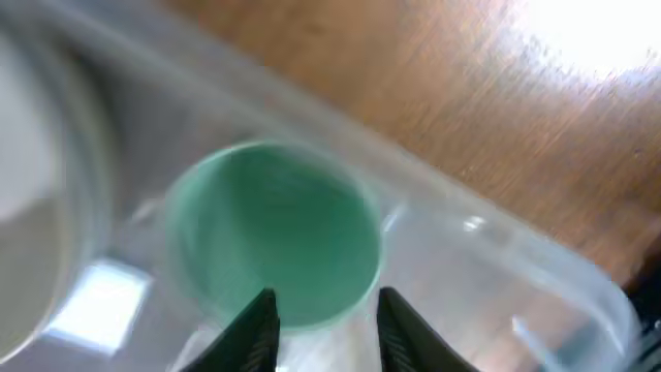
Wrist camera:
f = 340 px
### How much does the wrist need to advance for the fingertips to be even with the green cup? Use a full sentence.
Ignoring sideways offset, the green cup is ahead of the fingertips along the approach axis by 9.8 cm.

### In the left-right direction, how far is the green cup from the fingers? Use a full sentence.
Lining my fingers up with the green cup takes a sideways move of 4.0 cm left.

